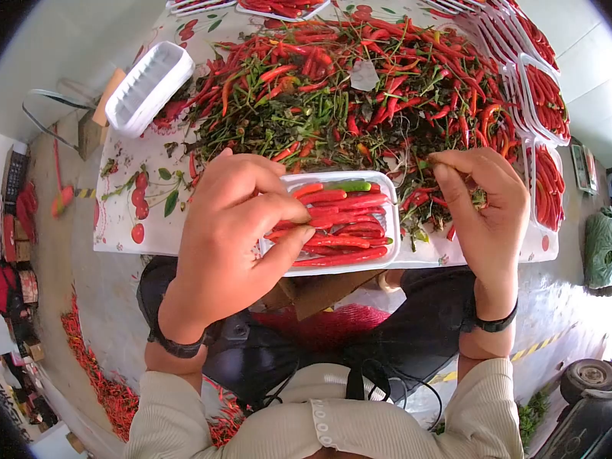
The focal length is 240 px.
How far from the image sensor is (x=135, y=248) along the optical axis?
0.789 feet

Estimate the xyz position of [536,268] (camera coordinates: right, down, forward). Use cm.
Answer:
(110.9, 18.5, 69.5)

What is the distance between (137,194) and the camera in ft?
0.802

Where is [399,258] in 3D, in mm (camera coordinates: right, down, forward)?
(99, 31, 234)

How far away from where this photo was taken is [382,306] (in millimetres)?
715

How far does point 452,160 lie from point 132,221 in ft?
1.151

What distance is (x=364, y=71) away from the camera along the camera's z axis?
0.198 metres

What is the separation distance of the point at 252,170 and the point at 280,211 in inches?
1.27

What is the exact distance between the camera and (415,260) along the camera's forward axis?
0.234 meters

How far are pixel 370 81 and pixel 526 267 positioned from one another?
43.54 inches

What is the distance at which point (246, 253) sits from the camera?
0.451ft

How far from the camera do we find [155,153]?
24.4cm

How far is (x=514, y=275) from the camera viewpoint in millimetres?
148

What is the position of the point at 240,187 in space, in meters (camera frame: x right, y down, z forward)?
(-0.040, -0.026, 0.139)

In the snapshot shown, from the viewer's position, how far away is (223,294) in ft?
0.468
